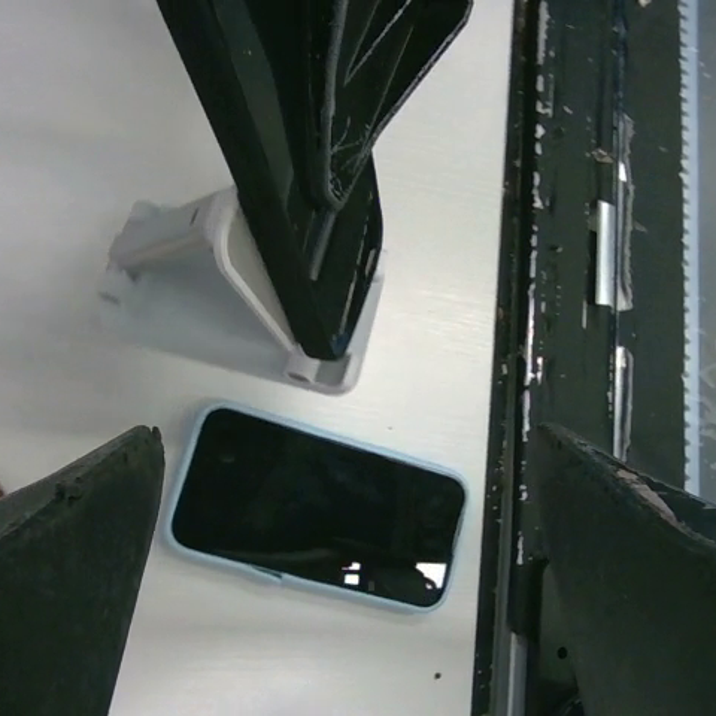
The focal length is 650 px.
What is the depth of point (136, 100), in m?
0.335
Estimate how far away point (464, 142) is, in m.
0.391
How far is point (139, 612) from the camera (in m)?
0.300
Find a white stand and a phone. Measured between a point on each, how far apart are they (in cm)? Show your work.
White stand: at (193, 306), depth ≈ 32.8 cm
Phone: at (311, 510), depth ≈ 31.9 cm
Offset across the image ≈ 11.9 cm
Depth offset = 32.8 − 31.9 = 0.9 cm
Total distance = √(offset across the image² + depth offset²) = √(11.9² + 0.9²) = 11.9 cm
